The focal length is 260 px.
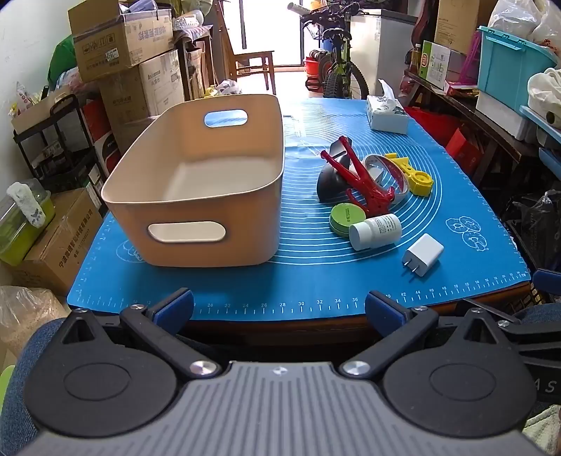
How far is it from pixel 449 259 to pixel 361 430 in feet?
1.089

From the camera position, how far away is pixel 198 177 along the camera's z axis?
43.6 centimetres

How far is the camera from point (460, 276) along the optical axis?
10.88 inches

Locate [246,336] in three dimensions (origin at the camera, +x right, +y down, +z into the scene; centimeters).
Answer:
(-3.8, 11.5, 26.0)

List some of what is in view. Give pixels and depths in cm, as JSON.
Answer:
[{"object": "blue mat", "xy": [315, 280], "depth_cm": 28.8}, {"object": "beige bin", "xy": [175, 207], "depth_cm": 21.3}, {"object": "white charger", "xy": [423, 254], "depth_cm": 27.8}, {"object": "white bottle", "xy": [375, 231], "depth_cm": 29.4}, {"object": "tape roll", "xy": [387, 165], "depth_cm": 40.5}, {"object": "green tin", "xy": [345, 218], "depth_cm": 33.1}]

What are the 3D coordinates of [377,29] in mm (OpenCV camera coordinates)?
(595, -1238, 1188)

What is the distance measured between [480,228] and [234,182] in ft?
1.362

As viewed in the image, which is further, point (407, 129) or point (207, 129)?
point (407, 129)

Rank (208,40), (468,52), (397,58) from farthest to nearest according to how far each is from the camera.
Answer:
(208,40)
(397,58)
(468,52)

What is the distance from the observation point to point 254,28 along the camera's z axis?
249.0cm

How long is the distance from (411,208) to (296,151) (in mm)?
246

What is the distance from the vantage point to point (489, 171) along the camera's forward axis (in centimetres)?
72.0

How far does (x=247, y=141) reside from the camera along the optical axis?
0.465 m

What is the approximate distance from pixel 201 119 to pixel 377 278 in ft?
1.303

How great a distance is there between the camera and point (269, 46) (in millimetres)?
2691

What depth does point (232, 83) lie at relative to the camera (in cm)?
181.9

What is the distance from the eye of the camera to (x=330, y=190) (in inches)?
14.49

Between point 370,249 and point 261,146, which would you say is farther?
point 261,146
